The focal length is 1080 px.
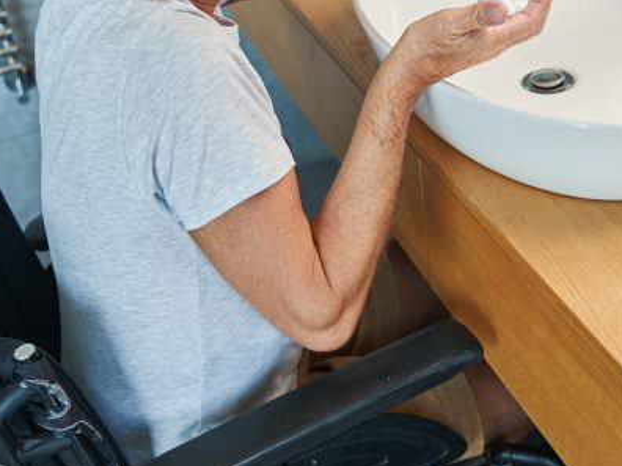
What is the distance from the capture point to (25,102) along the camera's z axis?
2579 mm

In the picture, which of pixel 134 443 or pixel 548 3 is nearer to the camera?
pixel 548 3

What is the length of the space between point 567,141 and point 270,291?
342 millimetres

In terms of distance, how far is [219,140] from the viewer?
3.47 feet

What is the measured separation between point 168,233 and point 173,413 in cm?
27

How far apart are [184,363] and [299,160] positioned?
168 centimetres

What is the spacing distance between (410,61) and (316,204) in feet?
3.23

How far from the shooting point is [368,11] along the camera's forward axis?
1.42 metres

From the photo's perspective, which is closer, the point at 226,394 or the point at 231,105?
the point at 231,105

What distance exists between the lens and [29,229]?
5.14ft

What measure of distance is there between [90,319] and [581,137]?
60 centimetres

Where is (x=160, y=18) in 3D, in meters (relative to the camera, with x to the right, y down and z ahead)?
(-0.15, -0.22, 1.12)

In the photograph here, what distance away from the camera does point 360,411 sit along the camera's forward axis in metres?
1.15

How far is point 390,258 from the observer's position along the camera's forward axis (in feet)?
5.58

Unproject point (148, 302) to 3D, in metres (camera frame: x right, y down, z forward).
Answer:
(-0.18, 0.08, 1.23)

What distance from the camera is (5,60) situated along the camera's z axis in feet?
8.24

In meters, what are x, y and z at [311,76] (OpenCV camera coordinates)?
(0.00, -0.26, 1.77)

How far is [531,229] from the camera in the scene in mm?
1165

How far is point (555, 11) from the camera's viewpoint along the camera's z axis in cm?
152

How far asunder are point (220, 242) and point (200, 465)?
0.75 ft

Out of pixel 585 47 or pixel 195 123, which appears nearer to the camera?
pixel 195 123
